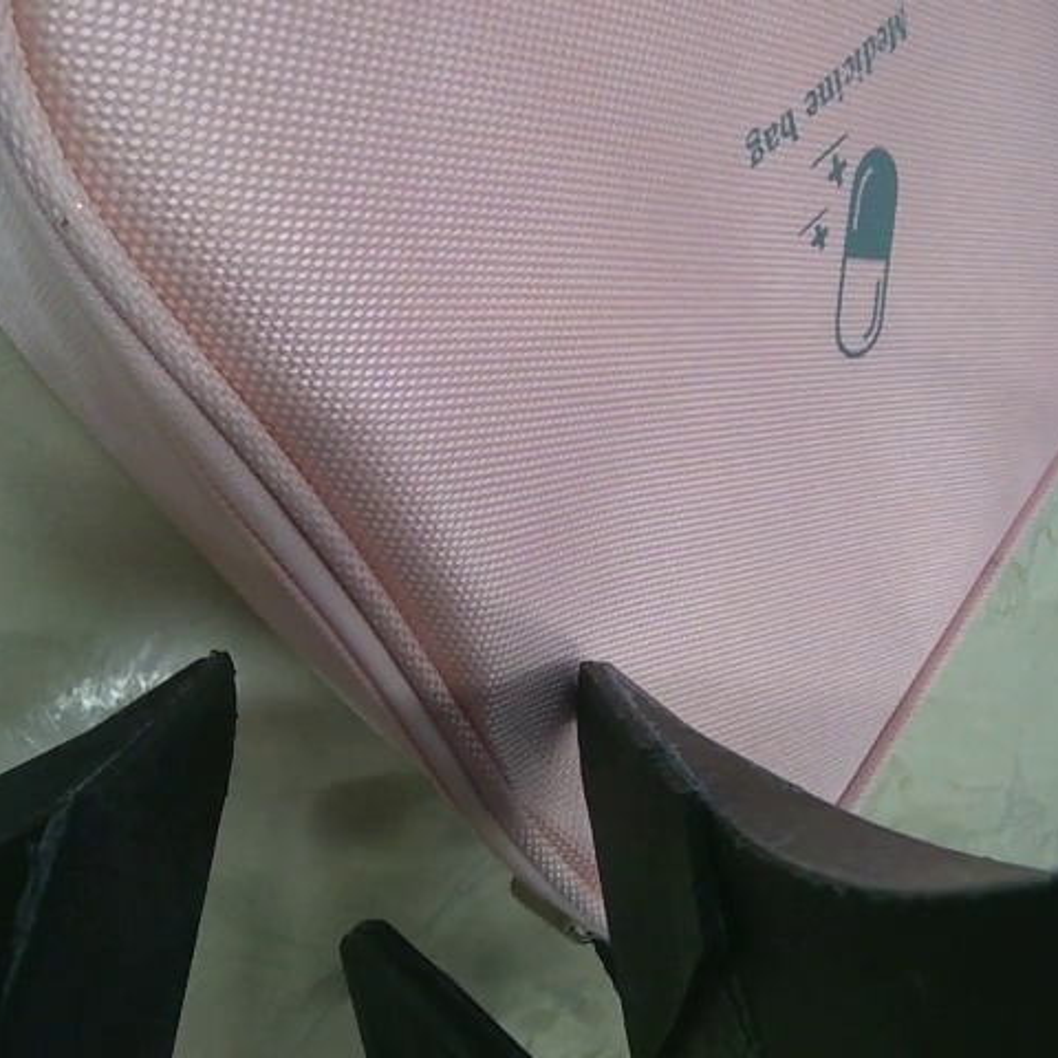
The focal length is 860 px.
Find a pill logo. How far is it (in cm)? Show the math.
Position in the image: (865, 270)
Opposite edges: (855, 358), (878, 148)
Apparent span = sqrt((878 - 855)^2 + (358 - 148)^2) = 211 px
Physical span: about 4.6 cm
Depth = focal length * physical span / apparent span = 860 * 4.6 / 211 = 18.7 cm
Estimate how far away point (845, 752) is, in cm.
20.1
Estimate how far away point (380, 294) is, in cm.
12.0
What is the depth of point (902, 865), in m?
0.07
